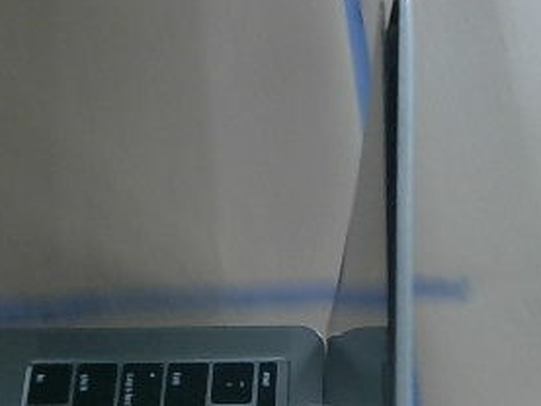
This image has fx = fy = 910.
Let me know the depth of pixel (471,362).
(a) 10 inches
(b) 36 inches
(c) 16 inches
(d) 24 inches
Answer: (c) 16 inches
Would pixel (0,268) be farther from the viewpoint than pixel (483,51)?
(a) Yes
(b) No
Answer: (b) No
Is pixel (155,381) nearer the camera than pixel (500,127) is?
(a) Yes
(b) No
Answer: (a) Yes
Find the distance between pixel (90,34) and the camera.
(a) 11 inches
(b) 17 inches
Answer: (b) 17 inches
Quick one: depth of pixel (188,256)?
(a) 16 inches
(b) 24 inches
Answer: (a) 16 inches
